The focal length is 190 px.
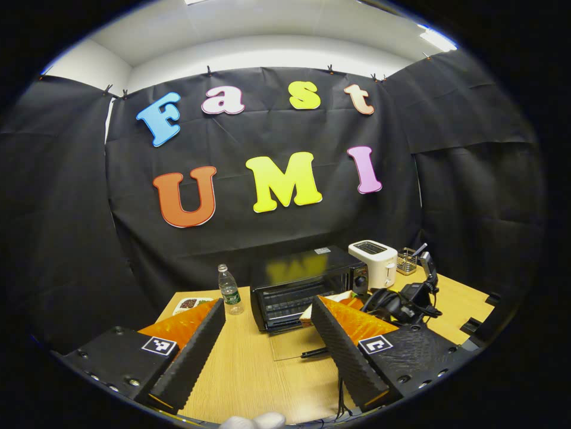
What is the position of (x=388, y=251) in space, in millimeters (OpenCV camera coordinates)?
(349, 138, 560)

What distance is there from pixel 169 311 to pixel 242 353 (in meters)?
0.35

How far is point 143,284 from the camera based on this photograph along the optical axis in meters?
0.67

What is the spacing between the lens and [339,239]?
2.901 ft

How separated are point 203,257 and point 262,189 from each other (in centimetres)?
43.0

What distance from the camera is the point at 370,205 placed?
3.021ft

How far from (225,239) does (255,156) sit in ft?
1.44

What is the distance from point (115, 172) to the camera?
617mm

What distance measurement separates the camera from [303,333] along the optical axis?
1.394 feet

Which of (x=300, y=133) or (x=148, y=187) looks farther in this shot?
(x=300, y=133)

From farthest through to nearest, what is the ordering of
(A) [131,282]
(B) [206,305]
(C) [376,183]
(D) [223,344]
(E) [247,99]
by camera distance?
(C) [376,183] > (E) [247,99] > (A) [131,282] > (D) [223,344] > (B) [206,305]

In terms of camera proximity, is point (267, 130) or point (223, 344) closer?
point (223, 344)

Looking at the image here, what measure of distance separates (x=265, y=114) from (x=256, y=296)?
2.858 feet

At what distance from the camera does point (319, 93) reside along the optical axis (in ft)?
2.79

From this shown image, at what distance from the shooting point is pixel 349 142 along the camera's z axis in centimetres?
90.7

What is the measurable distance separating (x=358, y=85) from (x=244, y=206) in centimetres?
112.5

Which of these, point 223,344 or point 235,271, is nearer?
point 223,344

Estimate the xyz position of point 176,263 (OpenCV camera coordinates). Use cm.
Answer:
(-49.1, 25.0, 73.2)

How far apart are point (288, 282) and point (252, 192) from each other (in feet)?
1.65

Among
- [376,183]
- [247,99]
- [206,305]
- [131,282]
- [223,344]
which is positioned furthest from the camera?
[376,183]

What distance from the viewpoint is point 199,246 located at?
29.67 inches

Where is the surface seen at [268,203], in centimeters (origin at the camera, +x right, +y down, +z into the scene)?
(-7.4, -5.5, 82.5)

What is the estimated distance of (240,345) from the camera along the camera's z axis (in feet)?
1.25
